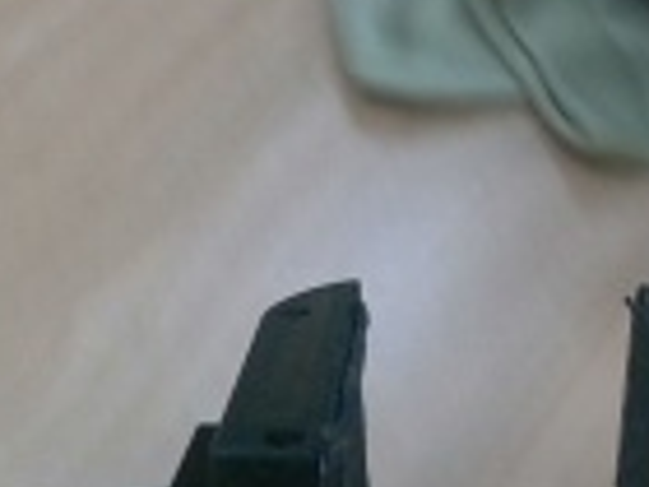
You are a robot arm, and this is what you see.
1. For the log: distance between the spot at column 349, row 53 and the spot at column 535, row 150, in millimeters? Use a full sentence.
The direct distance between the spot at column 349, row 53 and the spot at column 535, row 150 works out to 44 mm.
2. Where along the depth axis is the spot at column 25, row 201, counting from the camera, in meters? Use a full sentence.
In camera coordinates, the spot at column 25, row 201 has a depth of 0.192 m.
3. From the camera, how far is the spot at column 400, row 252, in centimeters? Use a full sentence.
The estimated depth of the spot at column 400, row 252 from the camera is 18.0 cm.
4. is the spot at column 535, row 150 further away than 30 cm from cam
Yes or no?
No
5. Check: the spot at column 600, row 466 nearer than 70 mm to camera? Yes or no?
No
